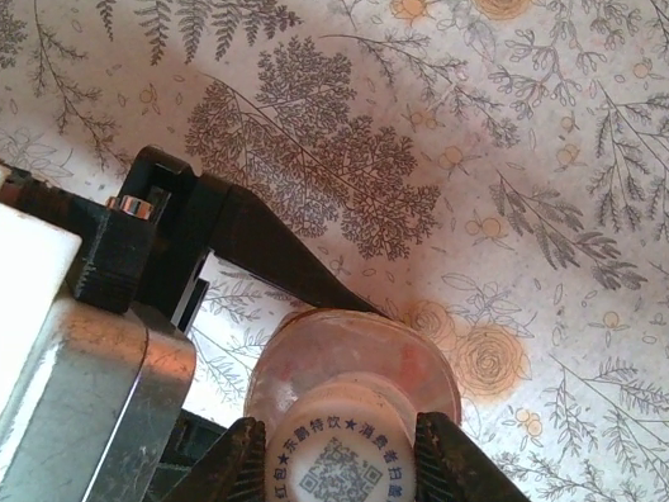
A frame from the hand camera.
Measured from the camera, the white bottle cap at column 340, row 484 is four inches away.
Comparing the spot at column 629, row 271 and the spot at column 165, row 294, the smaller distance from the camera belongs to the spot at column 165, row 294.
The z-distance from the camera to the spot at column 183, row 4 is twelve inches.
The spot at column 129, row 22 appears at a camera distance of eleven inches.
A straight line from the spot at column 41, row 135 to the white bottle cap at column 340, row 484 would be eleven inches long.
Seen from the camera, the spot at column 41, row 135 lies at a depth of eleven inches.
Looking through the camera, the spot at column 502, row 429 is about eleven inches away.
